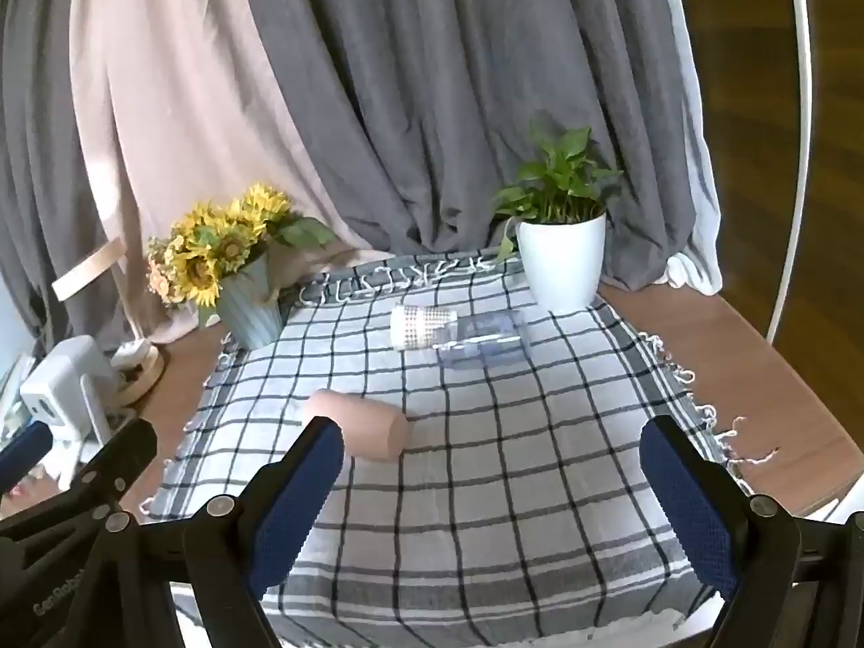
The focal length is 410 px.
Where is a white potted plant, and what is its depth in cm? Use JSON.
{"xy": [553, 203], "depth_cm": 58.1}
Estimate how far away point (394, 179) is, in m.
0.684
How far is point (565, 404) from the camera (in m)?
0.472
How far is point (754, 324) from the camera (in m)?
0.535
